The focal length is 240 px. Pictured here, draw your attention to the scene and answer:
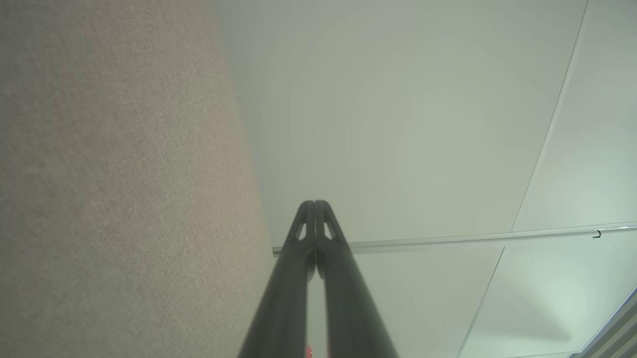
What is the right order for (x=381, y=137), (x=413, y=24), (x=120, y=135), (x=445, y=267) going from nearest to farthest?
(x=120, y=135) < (x=413, y=24) < (x=381, y=137) < (x=445, y=267)

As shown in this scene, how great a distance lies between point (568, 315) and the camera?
105.0 centimetres

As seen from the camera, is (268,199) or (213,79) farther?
(268,199)

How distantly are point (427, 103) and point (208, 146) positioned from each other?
655 mm

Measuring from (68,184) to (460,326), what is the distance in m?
1.538

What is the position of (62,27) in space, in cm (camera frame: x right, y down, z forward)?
(-14.3, -9.2, 12.6)

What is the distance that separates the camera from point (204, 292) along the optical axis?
253 millimetres

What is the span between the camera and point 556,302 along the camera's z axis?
3.366 ft

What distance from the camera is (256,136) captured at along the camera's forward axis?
2.514 feet

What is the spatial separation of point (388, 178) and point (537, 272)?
76.9cm

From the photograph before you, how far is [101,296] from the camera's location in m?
0.146

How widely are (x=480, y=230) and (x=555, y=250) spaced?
31.9 cm

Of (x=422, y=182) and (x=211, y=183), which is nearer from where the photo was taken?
(x=211, y=183)

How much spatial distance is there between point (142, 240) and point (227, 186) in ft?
0.508

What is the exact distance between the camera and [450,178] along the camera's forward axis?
790 mm

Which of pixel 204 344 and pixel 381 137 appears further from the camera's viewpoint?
pixel 381 137

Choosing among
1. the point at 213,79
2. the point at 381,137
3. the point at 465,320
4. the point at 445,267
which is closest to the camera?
the point at 213,79

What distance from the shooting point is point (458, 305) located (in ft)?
3.729

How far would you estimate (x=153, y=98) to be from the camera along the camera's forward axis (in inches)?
7.73

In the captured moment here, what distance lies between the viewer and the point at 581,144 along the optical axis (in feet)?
2.231

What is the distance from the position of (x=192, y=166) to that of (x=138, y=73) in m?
0.093

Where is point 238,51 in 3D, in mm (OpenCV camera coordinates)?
(-214, -376, 652)

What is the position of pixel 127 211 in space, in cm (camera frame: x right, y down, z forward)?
(-13.3, 1.5, 16.7)
